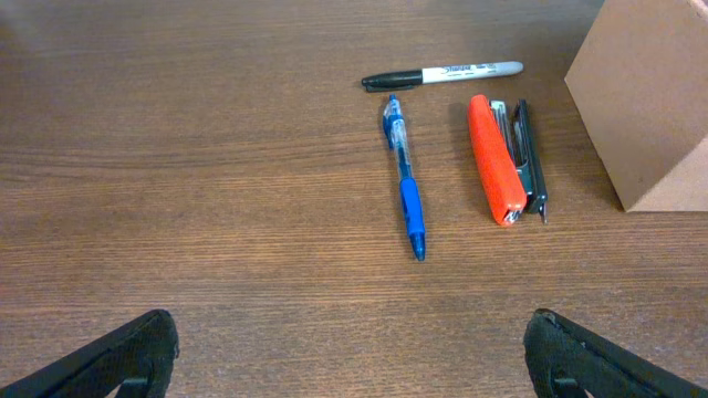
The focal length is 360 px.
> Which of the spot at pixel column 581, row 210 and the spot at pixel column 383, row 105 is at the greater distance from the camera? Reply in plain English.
The spot at pixel column 383, row 105 is the more distant one.
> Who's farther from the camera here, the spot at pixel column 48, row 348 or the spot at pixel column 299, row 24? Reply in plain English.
The spot at pixel column 299, row 24 is the farther one.
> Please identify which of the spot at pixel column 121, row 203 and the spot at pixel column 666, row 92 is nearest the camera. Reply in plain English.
Closer: the spot at pixel column 666, row 92
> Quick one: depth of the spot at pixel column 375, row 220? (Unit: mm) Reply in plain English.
The camera is 236 millimeters from the spot at pixel column 375, row 220.
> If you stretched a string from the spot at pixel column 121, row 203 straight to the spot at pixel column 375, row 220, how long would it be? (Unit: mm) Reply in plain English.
roughly 183 millimeters
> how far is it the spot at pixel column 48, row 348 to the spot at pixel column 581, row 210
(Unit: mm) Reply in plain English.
Around 331 millimeters, point to point.
